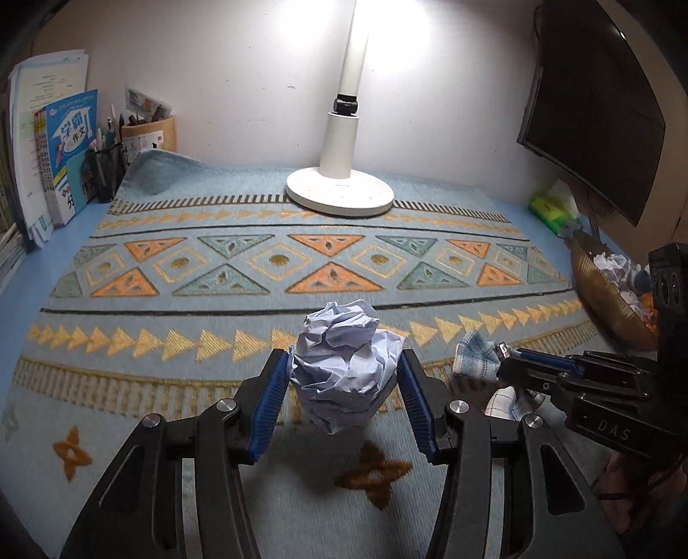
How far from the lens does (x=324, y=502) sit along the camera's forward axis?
10.3cm

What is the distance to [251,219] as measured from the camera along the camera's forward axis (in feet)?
0.948

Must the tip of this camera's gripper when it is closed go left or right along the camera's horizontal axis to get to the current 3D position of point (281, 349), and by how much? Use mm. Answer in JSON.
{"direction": "left", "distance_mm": 25}

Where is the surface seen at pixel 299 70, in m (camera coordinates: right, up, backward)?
(-0.066, 0.337, -0.306)

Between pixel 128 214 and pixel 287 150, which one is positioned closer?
pixel 128 214

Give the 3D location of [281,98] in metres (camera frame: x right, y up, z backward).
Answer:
(-0.095, 0.299, -0.334)

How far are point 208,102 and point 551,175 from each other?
79.4cm

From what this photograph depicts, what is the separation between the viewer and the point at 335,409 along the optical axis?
0.100 meters

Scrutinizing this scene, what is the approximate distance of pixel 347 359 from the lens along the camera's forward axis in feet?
0.333

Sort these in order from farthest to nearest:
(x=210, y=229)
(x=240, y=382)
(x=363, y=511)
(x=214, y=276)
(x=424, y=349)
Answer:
1. (x=210, y=229)
2. (x=214, y=276)
3. (x=424, y=349)
4. (x=240, y=382)
5. (x=363, y=511)

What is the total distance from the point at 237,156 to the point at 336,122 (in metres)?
0.181

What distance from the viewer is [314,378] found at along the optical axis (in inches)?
3.94

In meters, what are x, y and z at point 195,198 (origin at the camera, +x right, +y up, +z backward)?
(-0.205, 0.124, -0.315)

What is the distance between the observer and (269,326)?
184 mm

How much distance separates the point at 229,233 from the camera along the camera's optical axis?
262 millimetres

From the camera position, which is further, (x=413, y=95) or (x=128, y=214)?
(x=413, y=95)

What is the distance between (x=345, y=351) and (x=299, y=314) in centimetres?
9.9

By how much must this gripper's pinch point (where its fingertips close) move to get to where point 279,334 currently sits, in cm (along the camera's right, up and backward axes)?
(-4.3, 0.1, -5.0)

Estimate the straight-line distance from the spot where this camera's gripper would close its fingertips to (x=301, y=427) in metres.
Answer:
0.051

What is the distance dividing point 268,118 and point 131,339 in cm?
37.4

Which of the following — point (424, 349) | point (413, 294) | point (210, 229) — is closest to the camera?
point (424, 349)

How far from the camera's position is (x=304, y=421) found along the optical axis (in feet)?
0.451

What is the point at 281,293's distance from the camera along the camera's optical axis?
210 mm

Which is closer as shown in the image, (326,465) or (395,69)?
(326,465)

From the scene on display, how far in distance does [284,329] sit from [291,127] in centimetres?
34.8

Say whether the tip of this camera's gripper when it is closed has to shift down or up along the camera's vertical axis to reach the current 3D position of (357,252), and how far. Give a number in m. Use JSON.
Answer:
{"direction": "up", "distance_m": 0.069}

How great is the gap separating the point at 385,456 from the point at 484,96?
22.71 inches
